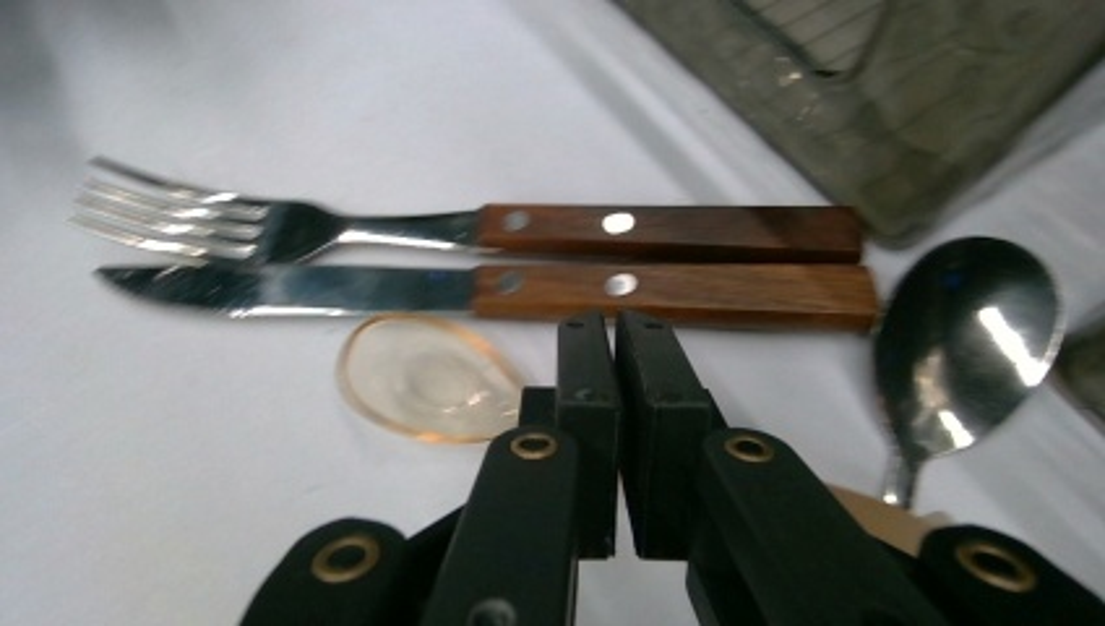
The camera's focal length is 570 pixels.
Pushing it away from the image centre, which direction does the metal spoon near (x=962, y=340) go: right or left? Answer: Right
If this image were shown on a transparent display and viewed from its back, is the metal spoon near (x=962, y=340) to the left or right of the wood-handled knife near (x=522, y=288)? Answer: Left
